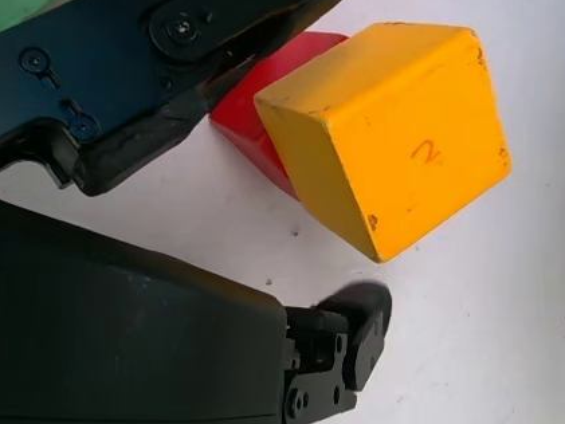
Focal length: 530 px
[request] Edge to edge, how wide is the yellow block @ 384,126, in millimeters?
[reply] The yellow block @ 384,126: about 64 mm.
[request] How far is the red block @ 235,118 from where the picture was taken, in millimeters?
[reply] Estimated at 195 mm.
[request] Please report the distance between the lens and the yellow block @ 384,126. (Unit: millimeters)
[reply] Maybe 128 mm.
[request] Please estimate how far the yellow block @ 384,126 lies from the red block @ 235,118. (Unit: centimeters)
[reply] They're about 7.7 cm apart.
